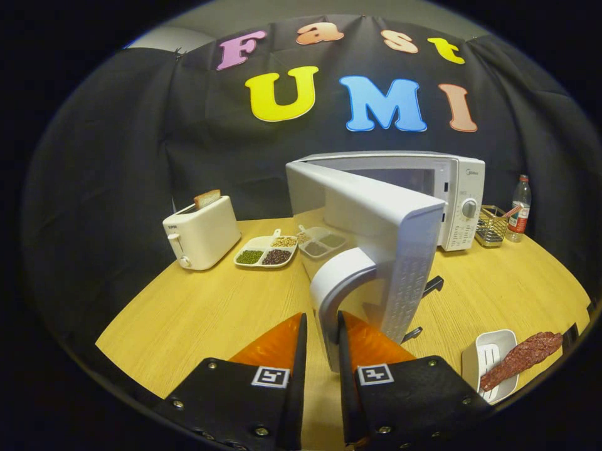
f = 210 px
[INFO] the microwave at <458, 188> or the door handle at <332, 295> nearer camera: The door handle.
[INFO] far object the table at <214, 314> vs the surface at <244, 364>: The table at <214, 314>.
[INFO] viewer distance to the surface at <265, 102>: 0.688 m.
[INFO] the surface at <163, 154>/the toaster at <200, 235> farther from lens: The surface at <163, 154>.
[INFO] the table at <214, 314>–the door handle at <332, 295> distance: 0.309 m.
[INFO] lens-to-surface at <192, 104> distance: 0.682 m.
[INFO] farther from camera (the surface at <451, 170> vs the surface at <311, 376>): The surface at <451, 170>.
